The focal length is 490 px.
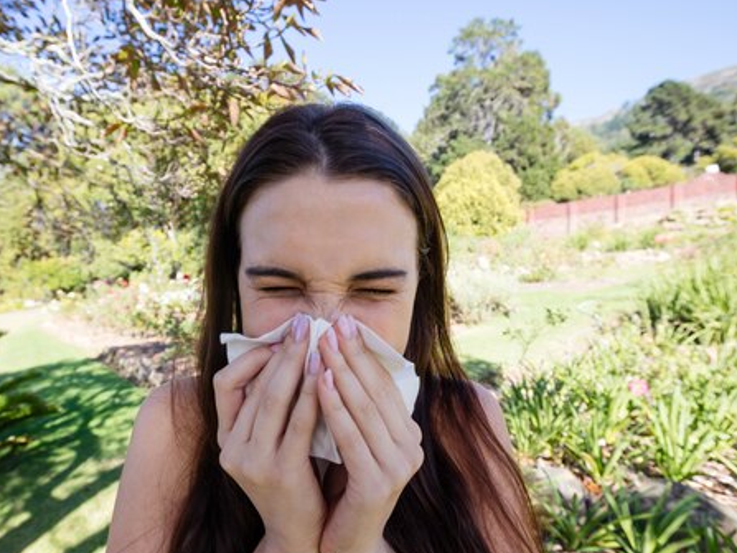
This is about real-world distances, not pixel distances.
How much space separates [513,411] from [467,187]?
21.7 metres

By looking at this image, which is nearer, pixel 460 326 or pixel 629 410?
pixel 629 410

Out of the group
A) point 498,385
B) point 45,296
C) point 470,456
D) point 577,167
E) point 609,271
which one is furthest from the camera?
point 577,167

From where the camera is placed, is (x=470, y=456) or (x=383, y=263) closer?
(x=383, y=263)

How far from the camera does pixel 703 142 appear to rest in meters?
57.5

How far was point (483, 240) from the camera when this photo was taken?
1706 cm

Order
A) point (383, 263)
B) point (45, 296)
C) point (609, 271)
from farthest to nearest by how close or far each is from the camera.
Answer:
point (45, 296) > point (609, 271) > point (383, 263)

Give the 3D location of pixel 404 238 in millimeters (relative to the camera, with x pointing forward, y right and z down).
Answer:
(1352, 95, -101)

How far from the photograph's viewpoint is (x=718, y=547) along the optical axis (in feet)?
8.25

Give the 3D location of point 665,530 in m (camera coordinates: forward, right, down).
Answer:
(2.60, 1.53, 1.32)

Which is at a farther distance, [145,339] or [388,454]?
[145,339]

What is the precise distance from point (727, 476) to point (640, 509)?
1.01 m

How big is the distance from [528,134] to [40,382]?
4589 cm

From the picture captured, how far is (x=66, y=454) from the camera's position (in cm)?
483

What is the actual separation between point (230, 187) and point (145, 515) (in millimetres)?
991

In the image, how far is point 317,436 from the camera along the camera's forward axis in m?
1.13

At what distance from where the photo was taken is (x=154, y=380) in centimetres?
705

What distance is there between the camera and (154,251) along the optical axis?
34.2ft

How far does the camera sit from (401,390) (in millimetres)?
1175

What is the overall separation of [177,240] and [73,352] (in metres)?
3.46

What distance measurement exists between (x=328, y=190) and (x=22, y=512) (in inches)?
168

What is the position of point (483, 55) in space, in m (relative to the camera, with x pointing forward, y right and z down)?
(58.81, 13.01, -25.28)

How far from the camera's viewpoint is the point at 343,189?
1.29m
